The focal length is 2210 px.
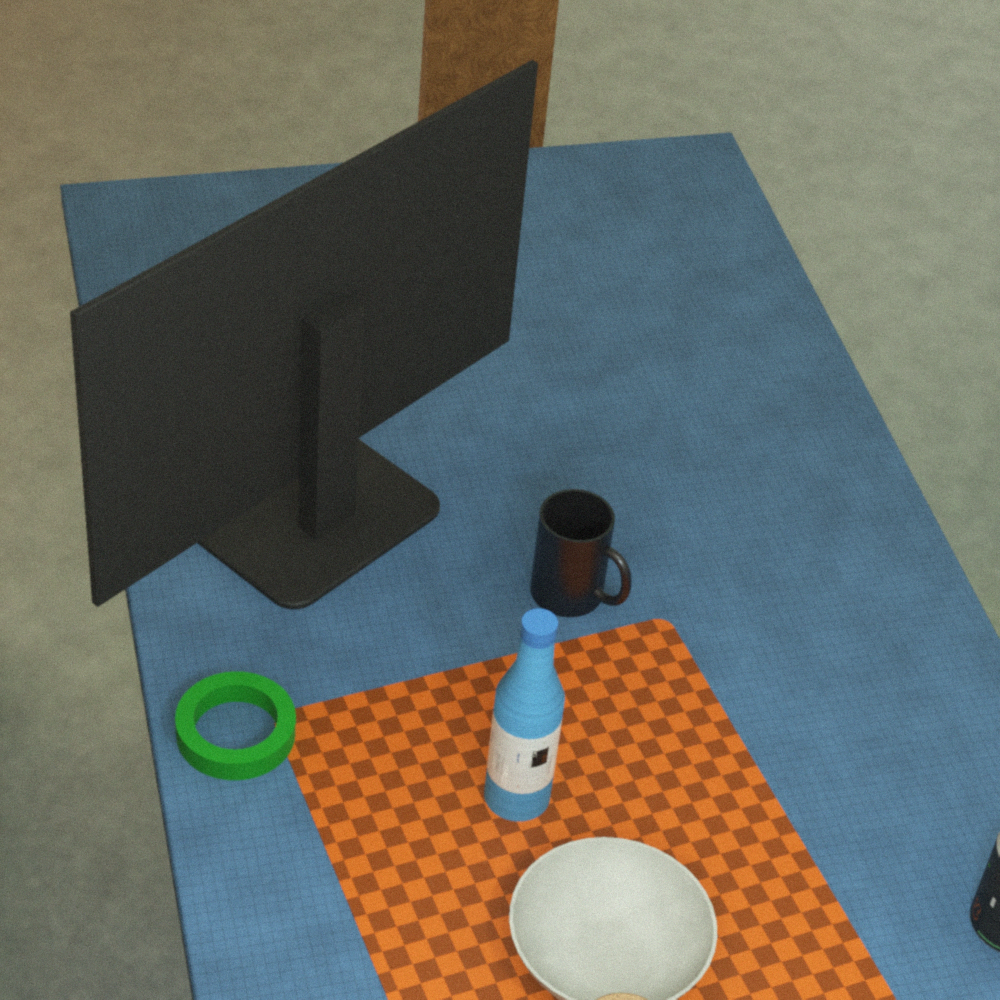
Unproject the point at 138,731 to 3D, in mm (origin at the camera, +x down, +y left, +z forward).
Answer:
(299, 467, 2849)

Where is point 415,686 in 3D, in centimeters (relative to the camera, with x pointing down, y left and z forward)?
(17.5, 7.9, 207.1)

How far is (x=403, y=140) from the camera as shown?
198.3 centimetres

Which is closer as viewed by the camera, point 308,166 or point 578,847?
point 578,847

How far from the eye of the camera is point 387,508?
7.301 feet

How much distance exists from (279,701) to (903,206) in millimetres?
2118

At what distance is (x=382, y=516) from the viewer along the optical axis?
87.27 inches

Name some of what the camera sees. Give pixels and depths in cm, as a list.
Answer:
- monitor (300, 358): 204.4 cm
- bottle (526, 725): 187.4 cm

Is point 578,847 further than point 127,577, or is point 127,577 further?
point 127,577

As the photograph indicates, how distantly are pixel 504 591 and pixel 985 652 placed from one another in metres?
0.47

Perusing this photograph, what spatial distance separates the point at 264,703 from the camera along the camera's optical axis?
6.658 feet

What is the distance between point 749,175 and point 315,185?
92.0cm

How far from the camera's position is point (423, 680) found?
2.08m

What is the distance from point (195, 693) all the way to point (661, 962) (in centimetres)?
49.0

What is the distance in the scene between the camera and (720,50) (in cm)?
411.2

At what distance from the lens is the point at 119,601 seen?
9.869ft

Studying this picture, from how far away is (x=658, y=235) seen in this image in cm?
260.2

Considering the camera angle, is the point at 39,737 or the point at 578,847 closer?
the point at 578,847
